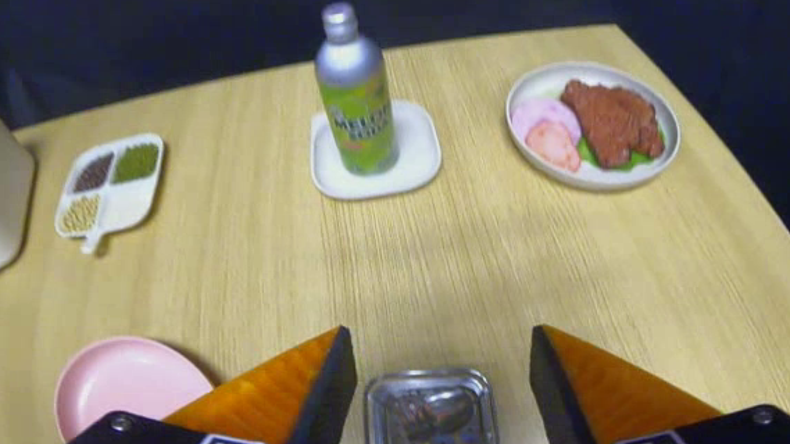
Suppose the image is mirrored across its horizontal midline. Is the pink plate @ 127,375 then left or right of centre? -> left
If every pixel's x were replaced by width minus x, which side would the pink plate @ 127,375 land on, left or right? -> right
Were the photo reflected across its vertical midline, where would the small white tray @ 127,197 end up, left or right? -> right
